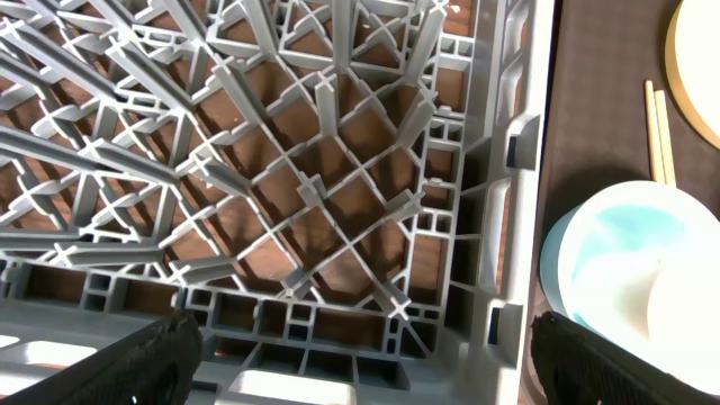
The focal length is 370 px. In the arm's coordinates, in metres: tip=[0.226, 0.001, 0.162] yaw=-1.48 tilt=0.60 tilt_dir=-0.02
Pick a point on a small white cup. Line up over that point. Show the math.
Small white cup: pixel (686, 315)
Where the gripper would land: (344, 283)
Offset right in the image ≈ 0.169 m
Offset up in the image ≈ -0.009 m
Image right, in the arm's axes = (cos(yaw), sin(yaw)) = (cos(-1.48), sin(-1.48)) = (0.091, -0.996)
Image up, in the arm's axes = (-sin(yaw), cos(yaw)) = (0.996, 0.091)
Move = offset right × image right + offset up × image up = 0.169 × (0.091, -0.996) + (-0.009) × (0.996, 0.091) = (0.006, -0.169) m
Target = tip + move = (0.226, 0.001) + (0.006, -0.169) = (0.232, -0.168) m
Length of the move = √(0.006² + (-0.169)²) = 0.169 m
Already lined up (within 0.02 m)? 0.169 ≥ 0.02, so no
